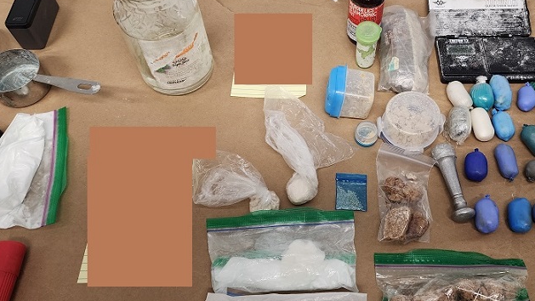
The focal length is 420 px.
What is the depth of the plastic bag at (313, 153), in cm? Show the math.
Edges: (267, 87), (346, 159)
Physical span ≈ 13.4 cm
Apparent span = √((346 - 267)² + (159 - 87)²) = 107 px
Depth = focal length × physical span / apparent span = 420 × 13.4 / 107 = 52.6 cm
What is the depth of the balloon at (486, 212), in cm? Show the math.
Edges: (486, 195), (487, 233)
Physical span ≈ 4.4 cm
Apparent span = √((487 - 486)² + (233 - 195)²) = 38 px
Depth = focal length × physical span / apparent span = 420 × 4.4 / 38 = 48.6 cm
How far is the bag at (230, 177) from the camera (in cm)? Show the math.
Edges: (192, 189), (279, 200)
Physical span ≈ 10.4 cm
Apparent span = √((279 - 192)² + (200 - 189)²) = 88 px
Depth = focal length × physical span / apparent span = 420 × 10.4 / 88 = 49.6 cm
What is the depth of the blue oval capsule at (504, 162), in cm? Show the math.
Edges: (501, 143), (512, 180)
Physical span ≈ 4.7 cm
Apparent span = √((512 - 501)² + (180 - 143)²) = 39 px
Depth = focal length × physical span / apparent span = 420 × 4.7 / 39 = 50.6 cm
